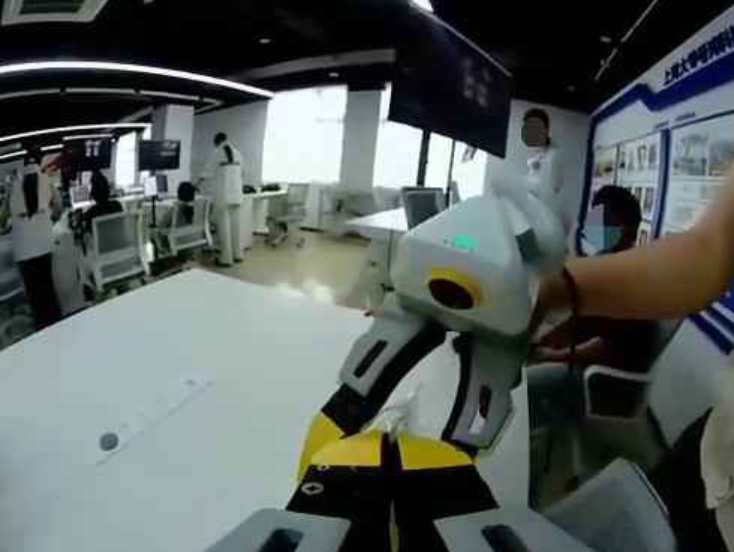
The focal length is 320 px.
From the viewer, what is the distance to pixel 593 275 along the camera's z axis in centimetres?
20.0

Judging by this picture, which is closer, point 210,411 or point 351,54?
point 210,411

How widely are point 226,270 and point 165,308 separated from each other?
2836 mm

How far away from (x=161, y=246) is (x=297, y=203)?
2.324m

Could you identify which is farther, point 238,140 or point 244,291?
point 238,140

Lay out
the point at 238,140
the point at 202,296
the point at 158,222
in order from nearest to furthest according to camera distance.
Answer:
the point at 202,296 → the point at 158,222 → the point at 238,140

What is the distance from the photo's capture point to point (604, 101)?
268.1 centimetres

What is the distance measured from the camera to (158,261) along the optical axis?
9.343ft

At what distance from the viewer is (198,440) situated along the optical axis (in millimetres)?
391

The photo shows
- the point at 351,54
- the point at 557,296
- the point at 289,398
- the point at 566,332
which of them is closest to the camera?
the point at 557,296

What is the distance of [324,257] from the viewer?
4133mm

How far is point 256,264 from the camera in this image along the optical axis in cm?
367.7

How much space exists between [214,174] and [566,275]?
3737 millimetres

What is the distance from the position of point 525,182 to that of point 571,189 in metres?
4.551

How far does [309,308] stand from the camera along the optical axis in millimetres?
883

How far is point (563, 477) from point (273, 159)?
5.812 m

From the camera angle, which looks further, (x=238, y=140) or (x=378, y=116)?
(x=238, y=140)

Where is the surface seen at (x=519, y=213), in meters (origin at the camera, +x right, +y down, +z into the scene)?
(0.072, -0.030, 0.136)

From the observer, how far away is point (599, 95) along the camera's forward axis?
2.691 metres

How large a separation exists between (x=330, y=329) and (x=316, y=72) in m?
4.832

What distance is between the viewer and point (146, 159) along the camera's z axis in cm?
267.5

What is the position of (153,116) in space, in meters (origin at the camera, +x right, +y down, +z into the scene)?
(-4.536, -3.334, 4.906)

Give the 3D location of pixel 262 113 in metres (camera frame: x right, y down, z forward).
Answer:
(-1.985, -3.024, 5.153)
